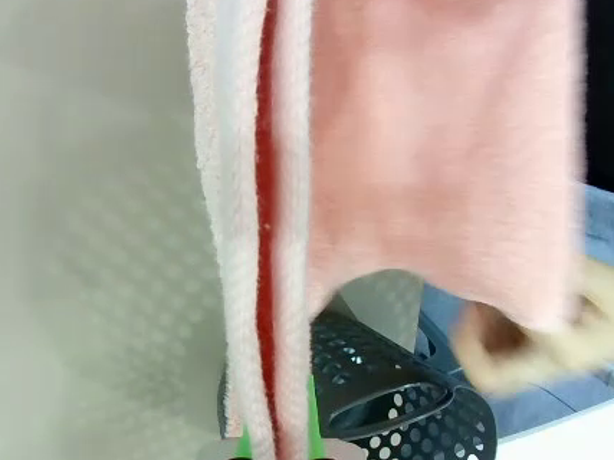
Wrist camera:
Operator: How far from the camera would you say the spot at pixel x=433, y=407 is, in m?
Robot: 0.376 m.
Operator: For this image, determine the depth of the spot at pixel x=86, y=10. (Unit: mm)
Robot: 396 mm.
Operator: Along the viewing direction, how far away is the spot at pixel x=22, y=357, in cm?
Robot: 44.5 cm.
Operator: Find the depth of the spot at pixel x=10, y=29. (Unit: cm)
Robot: 37.6 cm.
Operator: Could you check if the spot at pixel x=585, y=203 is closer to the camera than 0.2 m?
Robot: No.
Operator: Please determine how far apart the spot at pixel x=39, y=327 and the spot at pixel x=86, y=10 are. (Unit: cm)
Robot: 29.6 cm.
